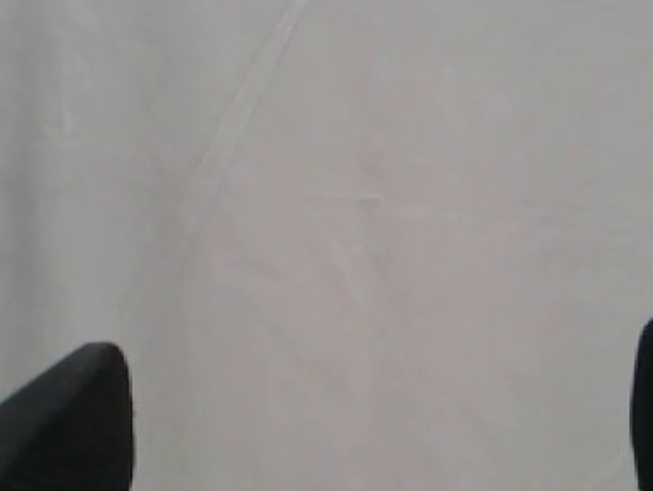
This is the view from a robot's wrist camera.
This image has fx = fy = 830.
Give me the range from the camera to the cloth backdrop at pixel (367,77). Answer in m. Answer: ~0.816 m
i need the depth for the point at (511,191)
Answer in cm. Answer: ~76.0 cm
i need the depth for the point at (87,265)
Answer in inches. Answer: ~33.6 in
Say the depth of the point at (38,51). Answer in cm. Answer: ~89.3 cm
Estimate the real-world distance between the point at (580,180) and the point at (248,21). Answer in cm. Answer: ~37.0 cm
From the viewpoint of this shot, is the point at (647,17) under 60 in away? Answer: Yes
